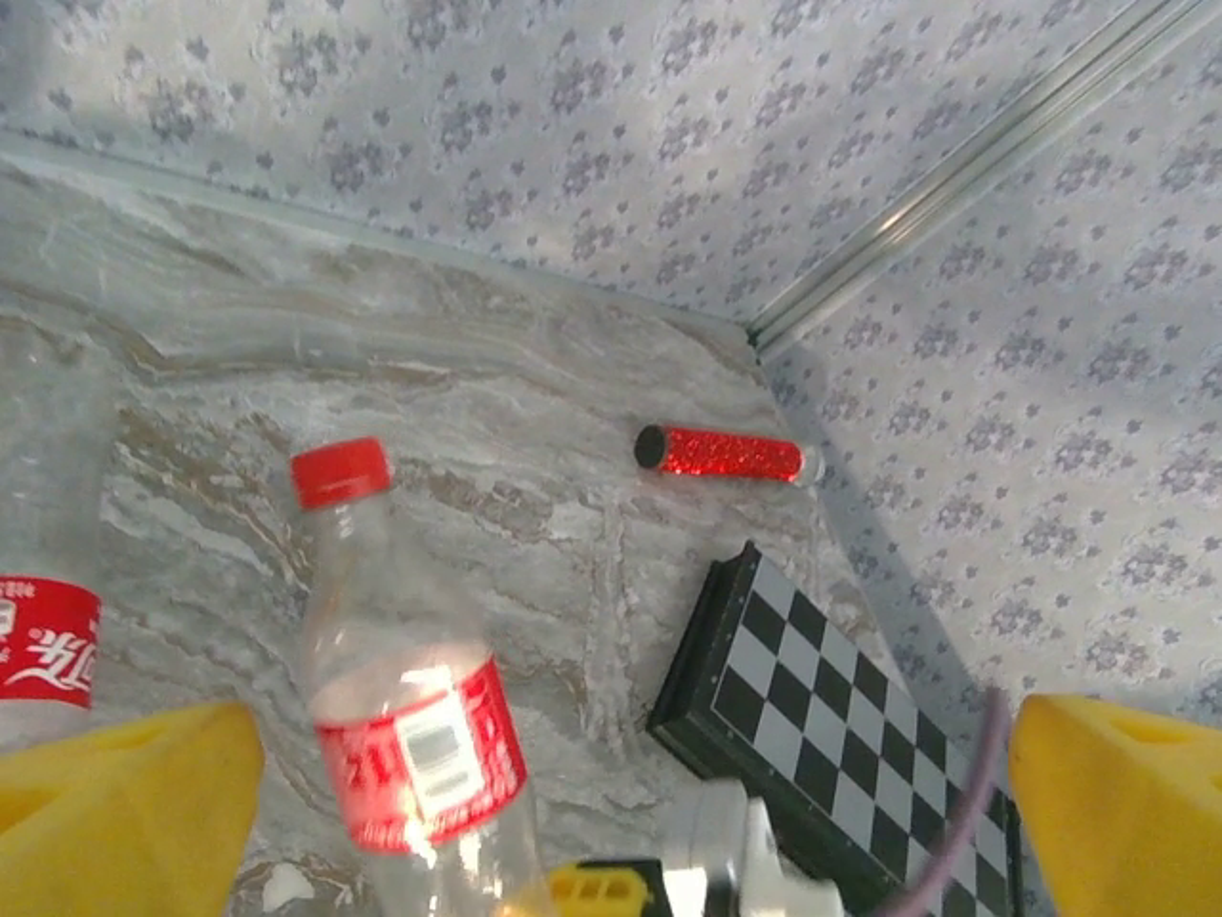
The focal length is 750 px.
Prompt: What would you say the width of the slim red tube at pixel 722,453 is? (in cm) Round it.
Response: It measures about 4 cm.

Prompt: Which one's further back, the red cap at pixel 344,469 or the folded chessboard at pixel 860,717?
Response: the folded chessboard

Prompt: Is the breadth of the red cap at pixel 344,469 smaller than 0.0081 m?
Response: no

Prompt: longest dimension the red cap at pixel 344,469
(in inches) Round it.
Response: close to 1 in

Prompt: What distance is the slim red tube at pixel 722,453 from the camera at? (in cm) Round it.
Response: The depth is 66 cm.

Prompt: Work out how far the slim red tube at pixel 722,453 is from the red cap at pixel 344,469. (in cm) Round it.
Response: That's roughly 46 cm.

